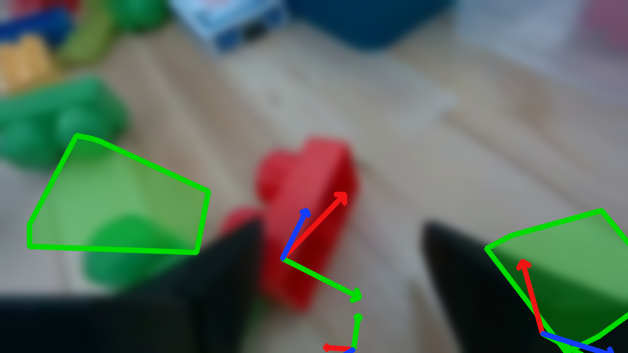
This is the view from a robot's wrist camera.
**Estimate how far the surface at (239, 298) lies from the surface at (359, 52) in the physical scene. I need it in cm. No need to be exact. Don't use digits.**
eighteen centimetres

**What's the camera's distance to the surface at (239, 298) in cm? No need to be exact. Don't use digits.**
eight centimetres

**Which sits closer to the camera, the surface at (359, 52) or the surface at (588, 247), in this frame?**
the surface at (588, 247)

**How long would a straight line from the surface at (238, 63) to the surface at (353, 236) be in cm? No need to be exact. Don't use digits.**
sixteen centimetres

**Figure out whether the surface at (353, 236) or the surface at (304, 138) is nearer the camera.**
the surface at (353, 236)

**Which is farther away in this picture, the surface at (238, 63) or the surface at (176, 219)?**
the surface at (238, 63)

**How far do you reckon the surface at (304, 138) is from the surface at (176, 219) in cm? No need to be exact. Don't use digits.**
eight centimetres

